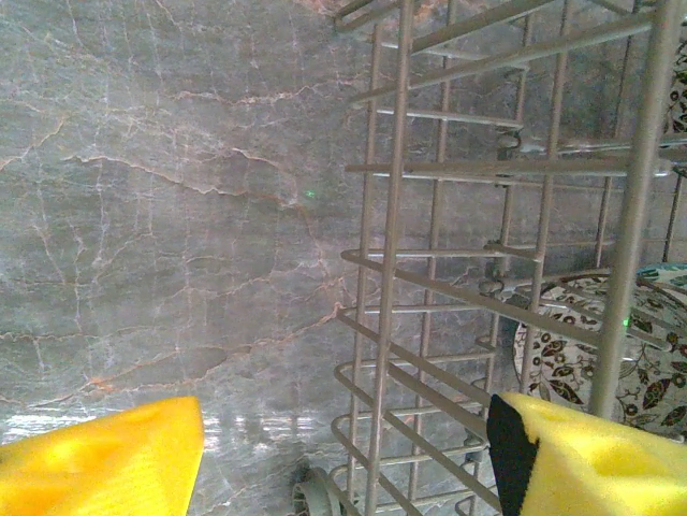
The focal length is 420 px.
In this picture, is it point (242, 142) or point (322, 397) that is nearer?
point (242, 142)

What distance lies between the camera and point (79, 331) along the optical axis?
0.181m

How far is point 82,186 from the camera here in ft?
0.570

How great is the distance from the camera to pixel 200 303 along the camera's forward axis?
206mm

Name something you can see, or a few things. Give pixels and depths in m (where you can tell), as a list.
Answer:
- bench [162,215]: 0.191 m
- dish rack [430,281]

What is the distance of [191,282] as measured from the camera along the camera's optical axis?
20.2 centimetres

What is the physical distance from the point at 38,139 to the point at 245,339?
0.126m

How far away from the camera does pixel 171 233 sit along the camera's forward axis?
0.194 metres

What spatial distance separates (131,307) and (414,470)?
0.208 m

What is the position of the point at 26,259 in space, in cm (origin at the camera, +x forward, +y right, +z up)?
(16.8, -12.6, 0.0)

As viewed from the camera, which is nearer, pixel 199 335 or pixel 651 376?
pixel 199 335

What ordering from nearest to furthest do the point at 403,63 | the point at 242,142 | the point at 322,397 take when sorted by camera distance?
the point at 403,63
the point at 242,142
the point at 322,397

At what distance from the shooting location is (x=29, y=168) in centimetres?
16.4

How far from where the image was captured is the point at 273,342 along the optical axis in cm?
22.9

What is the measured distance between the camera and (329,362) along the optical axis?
0.816 ft

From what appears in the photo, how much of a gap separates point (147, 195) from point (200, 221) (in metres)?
0.026

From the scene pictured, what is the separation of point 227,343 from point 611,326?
0.173 meters

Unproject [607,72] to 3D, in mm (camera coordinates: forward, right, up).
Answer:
(342, 220, 152)
